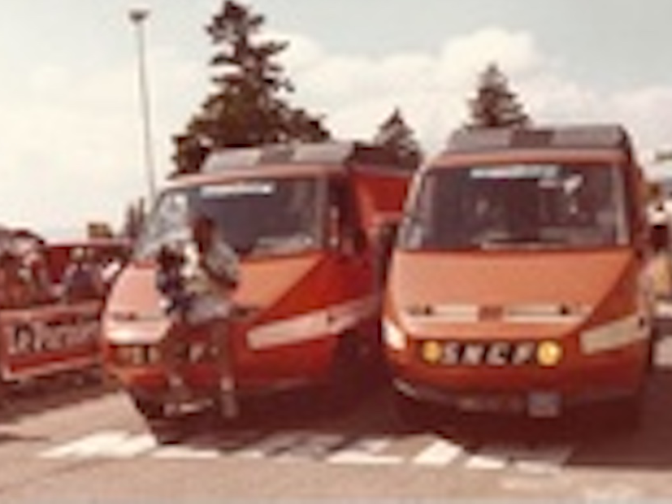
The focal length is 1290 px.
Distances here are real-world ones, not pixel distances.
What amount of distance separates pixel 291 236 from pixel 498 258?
219cm

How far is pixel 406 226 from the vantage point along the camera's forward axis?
11409 millimetres

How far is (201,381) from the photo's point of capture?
35.9 feet

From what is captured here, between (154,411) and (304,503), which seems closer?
(304,503)

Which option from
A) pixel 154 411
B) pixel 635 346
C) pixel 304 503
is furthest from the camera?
pixel 154 411

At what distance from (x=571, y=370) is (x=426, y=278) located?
5.13 feet

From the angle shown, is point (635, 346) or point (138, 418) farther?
point (138, 418)

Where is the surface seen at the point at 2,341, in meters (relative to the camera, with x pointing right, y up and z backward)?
(-4.00, -1.07, -15.47)

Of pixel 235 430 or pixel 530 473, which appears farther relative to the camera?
pixel 235 430

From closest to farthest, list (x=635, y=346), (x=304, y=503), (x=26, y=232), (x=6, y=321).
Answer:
(x=304, y=503), (x=635, y=346), (x=6, y=321), (x=26, y=232)

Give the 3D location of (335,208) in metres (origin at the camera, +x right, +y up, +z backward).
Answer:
(-0.01, 0.41, -12.30)

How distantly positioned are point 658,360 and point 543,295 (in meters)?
6.48

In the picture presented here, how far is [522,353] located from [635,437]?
4.65ft

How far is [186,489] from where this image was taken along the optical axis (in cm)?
891

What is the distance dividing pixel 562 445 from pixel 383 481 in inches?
72.7

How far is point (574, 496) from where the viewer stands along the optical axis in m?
8.31

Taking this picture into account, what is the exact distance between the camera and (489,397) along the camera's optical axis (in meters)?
9.81

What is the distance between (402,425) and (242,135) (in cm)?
5184

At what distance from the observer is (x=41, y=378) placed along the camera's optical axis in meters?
16.2

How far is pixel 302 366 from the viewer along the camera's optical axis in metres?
11.1

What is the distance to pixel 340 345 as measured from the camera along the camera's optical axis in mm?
11689

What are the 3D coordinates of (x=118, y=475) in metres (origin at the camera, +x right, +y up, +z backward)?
(-1.61, -1.65, -9.51)

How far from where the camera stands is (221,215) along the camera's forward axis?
12282 millimetres
